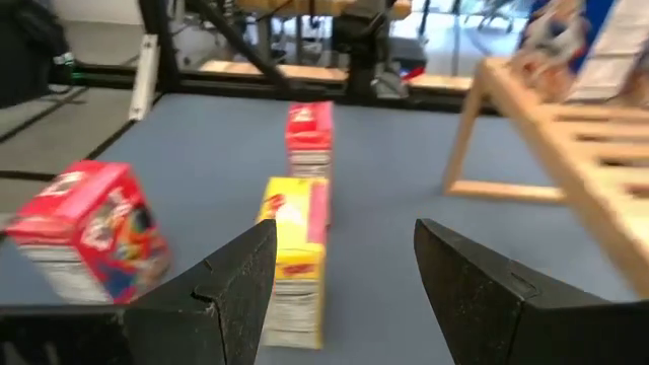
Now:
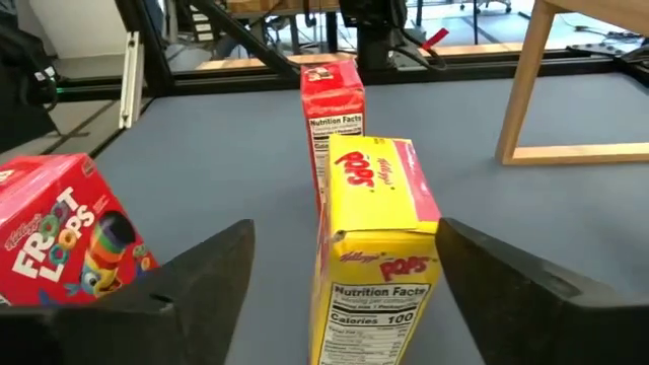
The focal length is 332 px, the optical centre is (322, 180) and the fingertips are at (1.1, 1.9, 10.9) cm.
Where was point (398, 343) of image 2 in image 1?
[312, 314]
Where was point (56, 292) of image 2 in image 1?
[106, 257]
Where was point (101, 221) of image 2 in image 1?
[133, 211]
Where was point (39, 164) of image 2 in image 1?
[98, 168]
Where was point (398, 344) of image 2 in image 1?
[312, 314]
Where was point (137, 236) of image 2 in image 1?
[154, 223]
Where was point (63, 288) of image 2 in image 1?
[109, 254]
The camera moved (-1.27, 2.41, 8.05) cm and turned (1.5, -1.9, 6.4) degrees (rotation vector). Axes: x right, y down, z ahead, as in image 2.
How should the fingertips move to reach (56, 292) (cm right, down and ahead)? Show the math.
In image 1: (106, 257)
Lens distortion: small
With the camera's turn undone = (106, 257) rotated by (-1.5, 1.9, -6.4) degrees = (130, 287)
Disparity in x = 130 − 56 = 74 px
Pixels from centre = 130 − 322 = -192 px
Depth = (focal length × move right − pixels from centre × move ahead) / disparity = (332 × (-1.27) − (-192) × 8.05) / 74 = (-421.64 − (-1545.6)) / 74 = 1123.96 / 74 = 15.2 cm
Right of the camera = (x − centre x) × depth / focal length = (56 − 322) × 15.2 / 332 = -12.2 cm
Down from the camera = (y − centre y) × depth / focal length = (292 − 180) × 15.2 / 332 = 5.1 cm
Offset = (right, down, depth) − fingertips = (-12.2, 5.1, 15.2) − (1.1, 1.9, 10.9) = (-13.3, 3.2, 4.3) cm
Would the fingertips close on that exact spot? no
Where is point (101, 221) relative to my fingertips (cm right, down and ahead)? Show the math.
In image 1: (133, 211)
Lens distortion: small
With the camera's turn undone = (133, 211) rotated by (-1.5, 1.9, -6.4) degrees = (152, 239)
Disparity in x = 152 − 101 = 51 px
Pixels from centre = 152 − 322 = -170 px
Depth = (focal length × move right − pixels from centre × move ahead) / disparity = (332 × (-1.27) − (-170) × 8.05) / 51 = (-421.64 − (-1368.5)) / 51 = 946.86 / 51 = 18.6 cm
Right of the camera = (x − centre x) × depth / focal length = (101 − 322) × 18.6 / 332 = -12.4 cm
Down from the camera = (y − centre y) × depth / focal length = (221 − 180) × 18.6 / 332 = 2.3 cm
Offset = (right, down, depth) − fingertips = (-12.4, 2.3, 18.6) − (1.1, 1.9, 10.9) = (-13.5, 0.4, 7.7) cm
Would the fingertips close on that exact spot? no
